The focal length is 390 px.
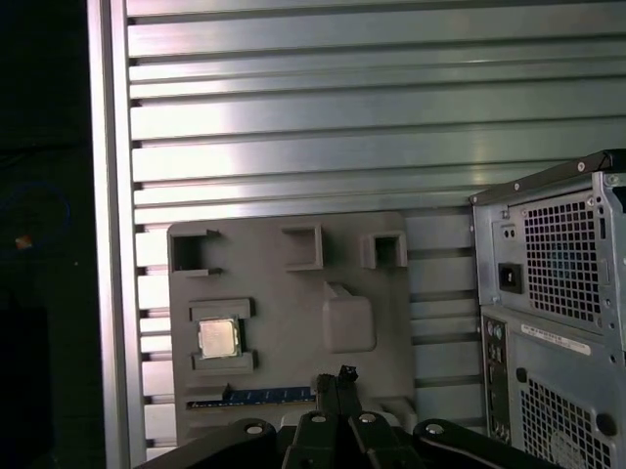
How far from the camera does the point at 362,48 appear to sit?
37.1cm

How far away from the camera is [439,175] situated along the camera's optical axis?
36.7 cm

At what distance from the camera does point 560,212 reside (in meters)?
0.255

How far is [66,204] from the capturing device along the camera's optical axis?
1221 millimetres

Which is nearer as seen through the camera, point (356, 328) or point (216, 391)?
point (356, 328)

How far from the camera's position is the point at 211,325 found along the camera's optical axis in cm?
34.1

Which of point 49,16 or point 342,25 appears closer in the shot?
point 342,25

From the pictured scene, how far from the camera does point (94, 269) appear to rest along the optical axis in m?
1.214

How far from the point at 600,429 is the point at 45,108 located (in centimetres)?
152.6

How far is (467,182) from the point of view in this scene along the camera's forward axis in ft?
1.203

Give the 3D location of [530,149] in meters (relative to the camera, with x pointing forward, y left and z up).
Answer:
(0.368, -0.210, 0.087)

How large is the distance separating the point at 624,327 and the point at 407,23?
0.316 meters

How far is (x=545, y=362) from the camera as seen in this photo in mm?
257

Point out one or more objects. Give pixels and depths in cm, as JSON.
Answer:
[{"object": "case", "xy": [558, 294], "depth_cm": 26.5}, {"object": "table", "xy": [294, 117], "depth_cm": 36.8}, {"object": "fixture", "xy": [294, 283], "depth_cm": 35.6}, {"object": "blue-edged strip", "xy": [255, 396], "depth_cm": 33.9}]

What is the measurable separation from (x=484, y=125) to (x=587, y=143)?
0.329 feet

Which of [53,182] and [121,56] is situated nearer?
[121,56]

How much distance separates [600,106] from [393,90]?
7.89 inches

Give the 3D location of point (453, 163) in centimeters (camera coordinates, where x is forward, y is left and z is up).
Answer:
(36.7, -13.5, 7.2)
